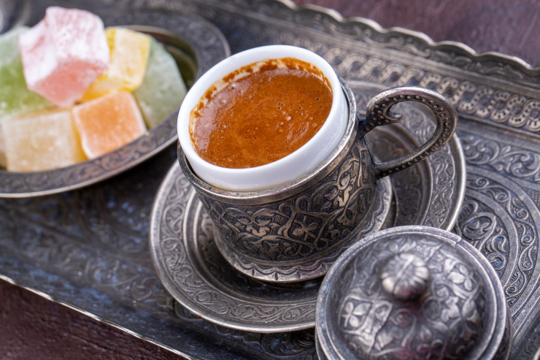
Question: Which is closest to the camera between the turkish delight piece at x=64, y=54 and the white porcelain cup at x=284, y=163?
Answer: the white porcelain cup

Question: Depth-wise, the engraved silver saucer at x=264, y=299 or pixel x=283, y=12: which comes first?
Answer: the engraved silver saucer at x=264, y=299

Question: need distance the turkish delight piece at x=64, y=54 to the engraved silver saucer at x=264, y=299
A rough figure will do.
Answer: 0.14 m

